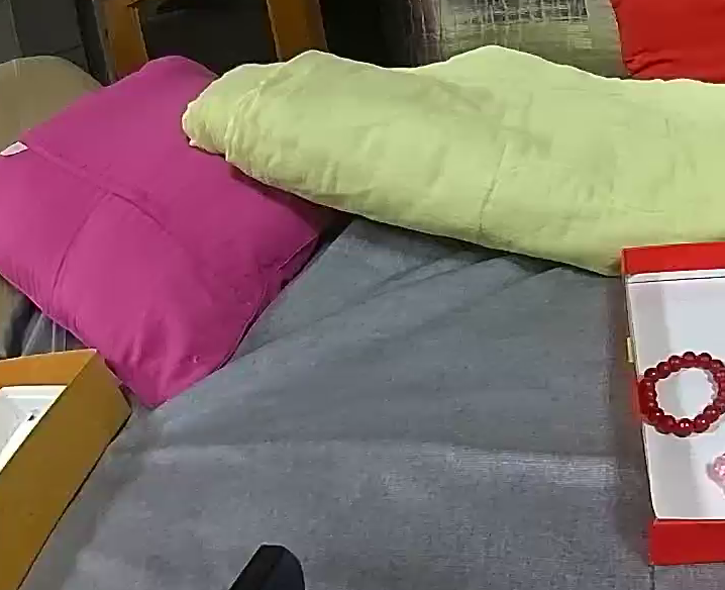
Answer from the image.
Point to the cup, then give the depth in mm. I don't see any cup in this image.
Find the green folded blanket. Give the pixel, then the depth in mm. column 621, row 158, 469 mm
Point to the magenta cushion, then give the depth in mm. column 136, row 228, 524 mm
Give the 3D distance separating the surface at column 499, row 51 and the surface at column 438, row 71. Measure in mm. No need to be exact. approximately 119 mm
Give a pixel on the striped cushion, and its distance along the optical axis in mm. The camera can't see the striped cushion from here.
